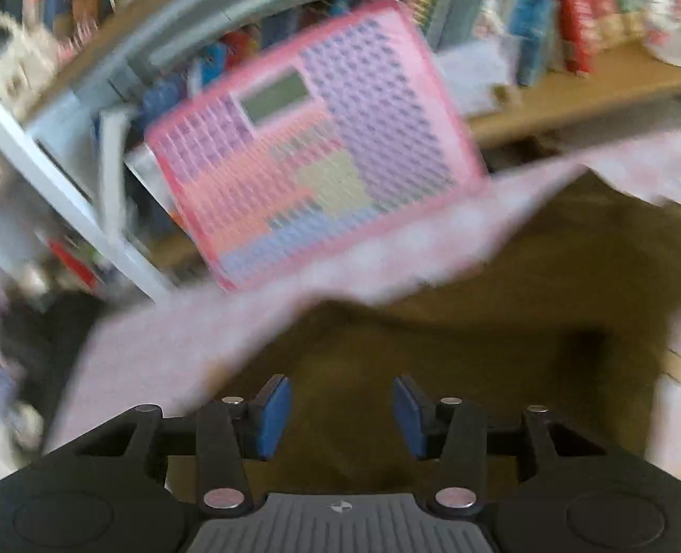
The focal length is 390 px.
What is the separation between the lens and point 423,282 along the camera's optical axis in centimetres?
30.7

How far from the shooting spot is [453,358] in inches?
9.51

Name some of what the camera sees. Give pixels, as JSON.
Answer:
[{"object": "bookshelf", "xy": [590, 17]}]

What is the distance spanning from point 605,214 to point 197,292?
17.24 inches

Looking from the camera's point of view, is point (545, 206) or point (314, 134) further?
point (314, 134)

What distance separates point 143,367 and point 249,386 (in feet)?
0.698

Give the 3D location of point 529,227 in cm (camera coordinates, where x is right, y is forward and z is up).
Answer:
(13.9, 26.7, 3.7)

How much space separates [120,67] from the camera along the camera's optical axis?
0.326 meters

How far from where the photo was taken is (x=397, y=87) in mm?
325

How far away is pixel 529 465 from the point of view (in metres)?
0.065

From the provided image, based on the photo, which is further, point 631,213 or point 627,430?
point 631,213

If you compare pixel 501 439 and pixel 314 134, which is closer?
pixel 501 439

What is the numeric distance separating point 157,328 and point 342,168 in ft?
1.020

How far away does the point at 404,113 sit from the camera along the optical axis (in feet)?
1.097

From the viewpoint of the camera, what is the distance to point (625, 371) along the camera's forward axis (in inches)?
6.51

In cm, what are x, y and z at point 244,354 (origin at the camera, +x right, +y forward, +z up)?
(-9.1, 35.9, -7.3)

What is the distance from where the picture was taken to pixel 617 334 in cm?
18.0

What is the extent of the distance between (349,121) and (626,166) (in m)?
0.258
